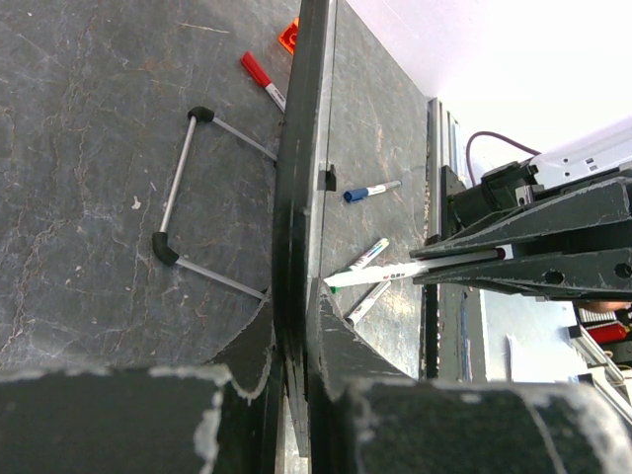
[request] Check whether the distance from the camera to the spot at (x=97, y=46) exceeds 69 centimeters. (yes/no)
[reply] No
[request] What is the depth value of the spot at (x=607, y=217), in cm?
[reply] 21.6 centimeters
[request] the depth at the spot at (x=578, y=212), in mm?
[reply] 226 millimeters
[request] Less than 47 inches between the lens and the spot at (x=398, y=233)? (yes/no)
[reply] Yes
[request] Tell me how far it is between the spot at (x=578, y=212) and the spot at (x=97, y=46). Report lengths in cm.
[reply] 35.0 centimeters
